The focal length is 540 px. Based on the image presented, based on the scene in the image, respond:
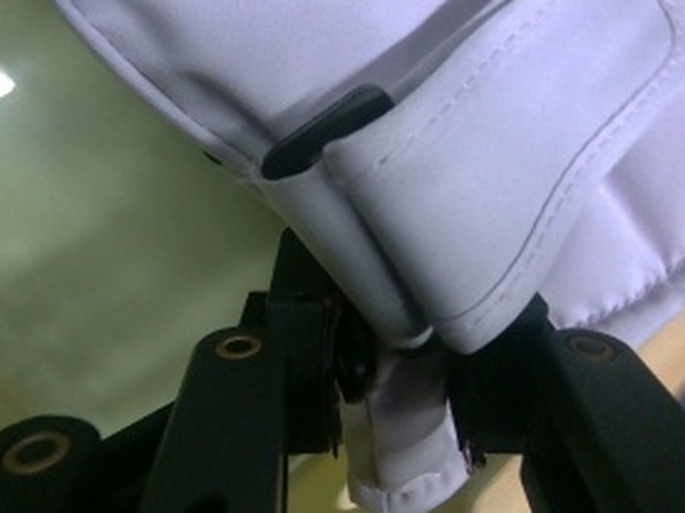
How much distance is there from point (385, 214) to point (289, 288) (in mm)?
23

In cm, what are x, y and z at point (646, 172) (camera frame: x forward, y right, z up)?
(10.4, 5.9, 1.6)

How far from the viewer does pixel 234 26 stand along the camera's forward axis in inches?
2.41

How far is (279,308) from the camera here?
7.7cm

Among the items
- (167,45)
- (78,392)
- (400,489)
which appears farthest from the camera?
(78,392)

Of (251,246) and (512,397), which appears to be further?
(251,246)

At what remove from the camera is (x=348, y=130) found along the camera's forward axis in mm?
64

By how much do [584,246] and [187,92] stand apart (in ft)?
0.249

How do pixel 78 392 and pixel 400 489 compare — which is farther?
pixel 78 392

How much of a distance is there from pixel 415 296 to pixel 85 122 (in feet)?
0.333

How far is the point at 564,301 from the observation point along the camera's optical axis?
10.1cm

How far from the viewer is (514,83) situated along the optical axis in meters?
0.068

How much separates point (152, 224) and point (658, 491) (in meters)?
0.119

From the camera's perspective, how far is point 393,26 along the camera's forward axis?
0.067 m

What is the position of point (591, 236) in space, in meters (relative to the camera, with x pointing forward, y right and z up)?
(0.101, 0.047, 0.004)

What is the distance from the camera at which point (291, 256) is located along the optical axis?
3.54 inches

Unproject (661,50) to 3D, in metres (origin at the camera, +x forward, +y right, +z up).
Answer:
(0.077, 0.046, 0.030)

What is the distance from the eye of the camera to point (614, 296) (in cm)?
10.4

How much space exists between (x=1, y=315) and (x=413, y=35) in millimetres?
113

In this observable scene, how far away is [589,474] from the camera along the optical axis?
59mm

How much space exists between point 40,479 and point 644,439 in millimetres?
62

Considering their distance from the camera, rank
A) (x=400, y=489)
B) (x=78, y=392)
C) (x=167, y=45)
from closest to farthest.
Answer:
(x=167, y=45), (x=400, y=489), (x=78, y=392)

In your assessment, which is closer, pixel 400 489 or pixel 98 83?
pixel 400 489
